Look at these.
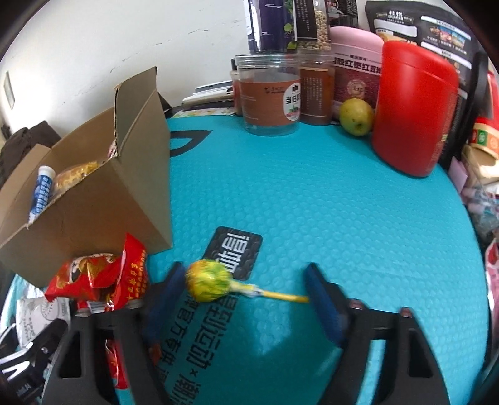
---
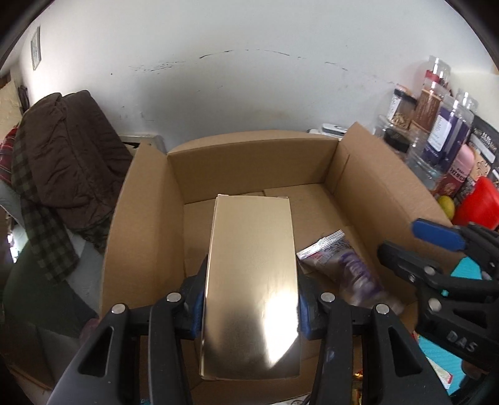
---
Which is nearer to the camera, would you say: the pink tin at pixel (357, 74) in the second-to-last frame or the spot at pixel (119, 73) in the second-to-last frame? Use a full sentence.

In the depth comparison of the pink tin at pixel (357, 74) in the second-to-last frame and the spot at pixel (119, 73) in the second-to-last frame, the closer one is the pink tin at pixel (357, 74) in the second-to-last frame.

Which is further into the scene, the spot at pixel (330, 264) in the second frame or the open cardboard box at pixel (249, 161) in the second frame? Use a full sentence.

Comparing the spot at pixel (330, 264) in the second frame with the open cardboard box at pixel (249, 161) in the second frame, the object at greater depth is the open cardboard box at pixel (249, 161) in the second frame.

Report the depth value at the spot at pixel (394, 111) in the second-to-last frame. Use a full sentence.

Along the camera's viewing axis, the spot at pixel (394, 111) in the second-to-last frame is 13.6 cm out.

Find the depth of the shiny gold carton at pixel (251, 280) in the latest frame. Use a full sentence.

The camera is separated from the shiny gold carton at pixel (251, 280) in the latest frame by 8.5 cm.

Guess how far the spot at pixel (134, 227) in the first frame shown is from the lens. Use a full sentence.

The estimated depth of the spot at pixel (134, 227) in the first frame shown from the camera is 11.1 cm.

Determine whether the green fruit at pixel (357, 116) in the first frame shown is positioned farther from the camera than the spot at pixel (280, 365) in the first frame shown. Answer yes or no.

yes

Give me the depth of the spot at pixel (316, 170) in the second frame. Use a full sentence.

Measured from the camera, the spot at pixel (316, 170) in the second frame is 27.1 cm away.

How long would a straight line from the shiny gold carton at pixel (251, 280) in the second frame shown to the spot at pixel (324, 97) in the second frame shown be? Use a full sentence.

The distance from the shiny gold carton at pixel (251, 280) in the second frame shown to the spot at pixel (324, 97) in the second frame shown is 43.1 cm.

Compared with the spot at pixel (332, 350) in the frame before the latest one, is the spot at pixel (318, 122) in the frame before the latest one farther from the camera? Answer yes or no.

yes

